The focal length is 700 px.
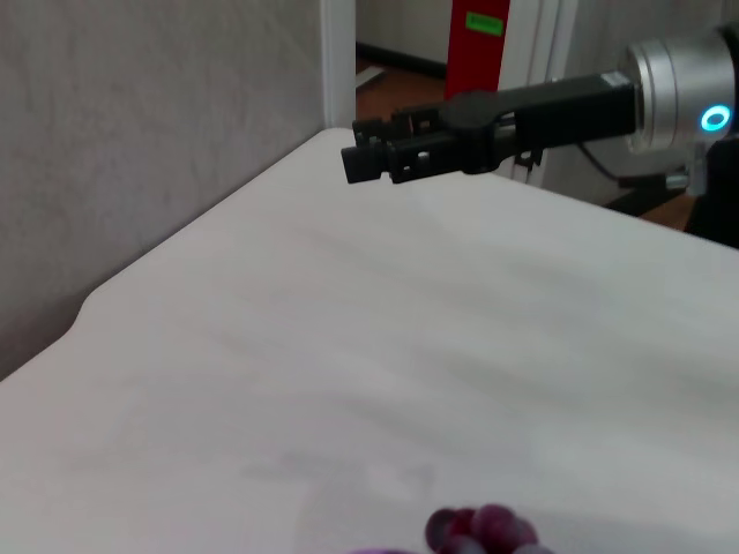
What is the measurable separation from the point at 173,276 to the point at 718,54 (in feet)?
1.755

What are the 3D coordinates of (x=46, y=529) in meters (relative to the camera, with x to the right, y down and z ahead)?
(-0.225, 0.178, 0.506)

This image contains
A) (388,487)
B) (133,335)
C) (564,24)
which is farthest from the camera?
(564,24)

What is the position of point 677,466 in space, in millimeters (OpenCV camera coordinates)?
(251, 149, 567)

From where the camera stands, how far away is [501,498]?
21.17 inches

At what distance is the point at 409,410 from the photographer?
0.603 meters

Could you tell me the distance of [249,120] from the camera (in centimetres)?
85.5

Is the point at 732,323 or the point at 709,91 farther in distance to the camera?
the point at 732,323

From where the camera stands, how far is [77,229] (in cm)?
67.6

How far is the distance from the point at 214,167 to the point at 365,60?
2.342m

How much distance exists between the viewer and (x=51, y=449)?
22.11 inches

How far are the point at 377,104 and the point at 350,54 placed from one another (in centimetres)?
172.9

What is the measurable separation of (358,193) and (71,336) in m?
0.376

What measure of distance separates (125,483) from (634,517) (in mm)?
384

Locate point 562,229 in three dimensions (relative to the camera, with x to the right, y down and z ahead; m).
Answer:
(0.235, -0.060, 0.826)

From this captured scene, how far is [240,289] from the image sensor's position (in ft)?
2.371

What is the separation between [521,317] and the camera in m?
0.701

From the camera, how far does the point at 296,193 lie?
2.847 ft

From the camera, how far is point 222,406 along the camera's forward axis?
599 millimetres

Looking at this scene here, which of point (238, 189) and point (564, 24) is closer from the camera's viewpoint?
point (238, 189)

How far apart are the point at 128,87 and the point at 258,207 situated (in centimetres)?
21.7

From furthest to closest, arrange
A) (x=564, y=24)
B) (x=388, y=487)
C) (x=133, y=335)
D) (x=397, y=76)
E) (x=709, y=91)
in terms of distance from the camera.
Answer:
(x=397, y=76), (x=564, y=24), (x=133, y=335), (x=388, y=487), (x=709, y=91)
